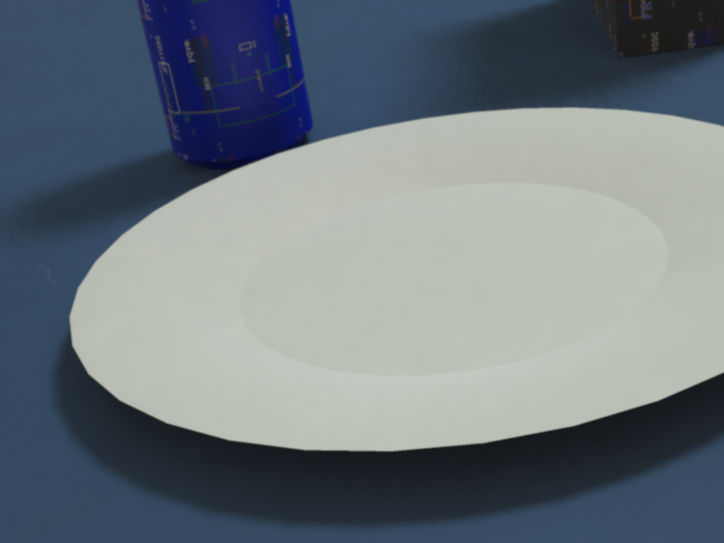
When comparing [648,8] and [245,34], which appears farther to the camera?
[648,8]

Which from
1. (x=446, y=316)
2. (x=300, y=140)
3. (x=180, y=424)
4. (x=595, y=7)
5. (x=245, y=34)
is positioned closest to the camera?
(x=180, y=424)

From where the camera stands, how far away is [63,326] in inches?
14.51

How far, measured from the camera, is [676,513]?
240 millimetres

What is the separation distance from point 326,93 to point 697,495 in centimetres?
35.4

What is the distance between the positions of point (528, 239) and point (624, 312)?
2.31 inches

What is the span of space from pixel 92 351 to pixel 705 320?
16.1 centimetres

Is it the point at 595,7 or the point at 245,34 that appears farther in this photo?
the point at 595,7

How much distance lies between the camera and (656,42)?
52.9 cm

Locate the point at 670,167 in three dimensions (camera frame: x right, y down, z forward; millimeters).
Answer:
(101, -34, 380)

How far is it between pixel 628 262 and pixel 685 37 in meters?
0.23

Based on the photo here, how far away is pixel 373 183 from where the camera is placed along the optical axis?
41.9cm

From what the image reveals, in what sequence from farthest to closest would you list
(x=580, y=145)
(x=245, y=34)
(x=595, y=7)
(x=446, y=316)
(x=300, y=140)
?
(x=595, y=7)
(x=300, y=140)
(x=245, y=34)
(x=580, y=145)
(x=446, y=316)

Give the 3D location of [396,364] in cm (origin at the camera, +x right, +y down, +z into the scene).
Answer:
(0.9, 2.4, 30.5)

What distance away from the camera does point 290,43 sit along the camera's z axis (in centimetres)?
47.2

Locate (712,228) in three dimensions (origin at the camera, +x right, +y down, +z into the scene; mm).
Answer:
(102, -13, 338)

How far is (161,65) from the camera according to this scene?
467 mm

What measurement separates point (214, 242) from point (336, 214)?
0.05 meters

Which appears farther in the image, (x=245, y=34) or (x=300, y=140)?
(x=300, y=140)

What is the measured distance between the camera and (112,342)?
322 millimetres

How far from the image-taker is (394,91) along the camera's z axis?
1.785ft

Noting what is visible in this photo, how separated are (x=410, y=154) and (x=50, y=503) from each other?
203 mm

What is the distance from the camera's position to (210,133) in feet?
1.54
